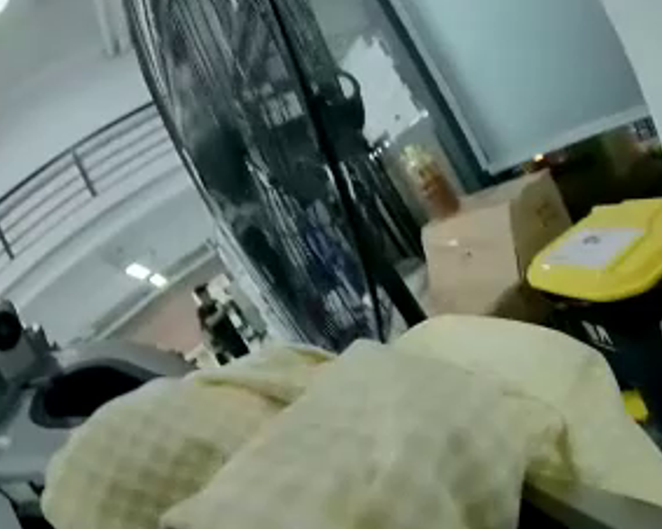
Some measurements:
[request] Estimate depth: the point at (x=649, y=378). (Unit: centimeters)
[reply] 52.0 centimeters
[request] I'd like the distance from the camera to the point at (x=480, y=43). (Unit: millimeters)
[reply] 1174 millimeters
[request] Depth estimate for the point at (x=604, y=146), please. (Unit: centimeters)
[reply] 108.7 centimeters
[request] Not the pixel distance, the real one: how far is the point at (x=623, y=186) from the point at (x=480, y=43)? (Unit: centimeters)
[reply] 82.6 centimeters
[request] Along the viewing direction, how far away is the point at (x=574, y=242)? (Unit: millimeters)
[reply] 685 millimeters
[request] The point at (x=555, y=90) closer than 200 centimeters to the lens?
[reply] yes
